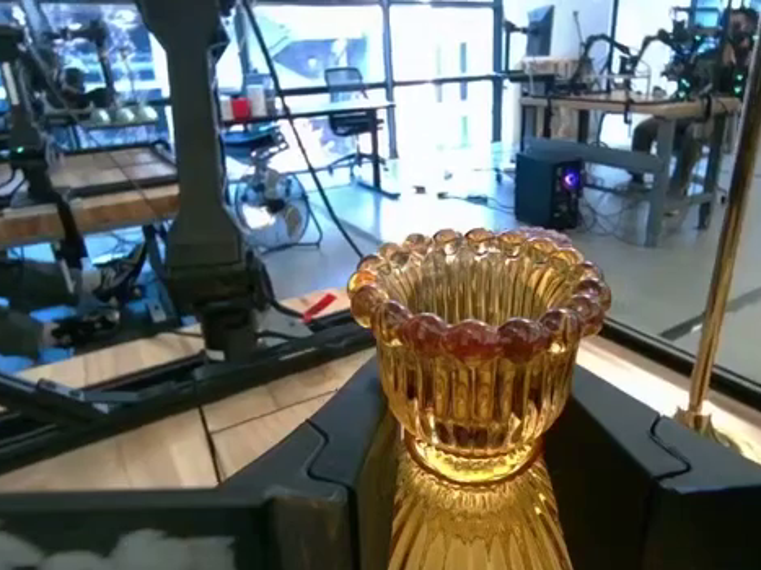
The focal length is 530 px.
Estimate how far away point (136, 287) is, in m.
2.161
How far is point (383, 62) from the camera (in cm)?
482.4
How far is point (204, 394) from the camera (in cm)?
51.1
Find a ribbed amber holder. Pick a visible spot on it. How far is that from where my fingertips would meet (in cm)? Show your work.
Where the fingertips would meet: at (477, 379), depth ≈ 10.9 cm
Ribbed amber holder: at (481, 303), depth ≈ 9.6 cm
Forward = object depth - fingertip depth = 9.6 - 10.9 = -1.3 cm
Right of the fingertips ≈ 0.0 cm
Down from the fingertips ≈ -1.6 cm
Distance = sqrt(forward^2 + right^2 + down^2) = sqrt((-1.3)^2 + 0.0^2 + (-1.6)^2) = 2.1 cm
